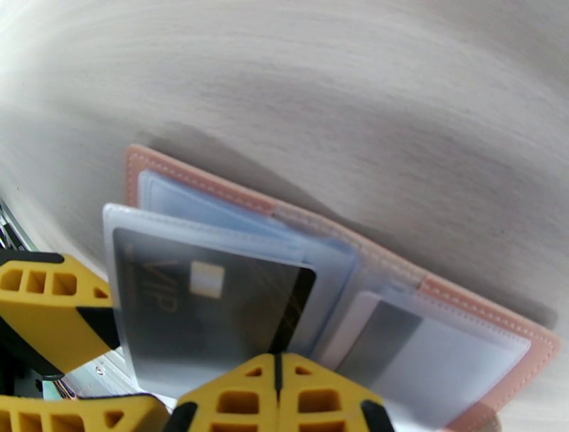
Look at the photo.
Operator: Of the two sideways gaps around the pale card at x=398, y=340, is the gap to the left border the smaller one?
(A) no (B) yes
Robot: (A)
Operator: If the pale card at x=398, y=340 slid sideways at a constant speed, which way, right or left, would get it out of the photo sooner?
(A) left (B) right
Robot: (B)
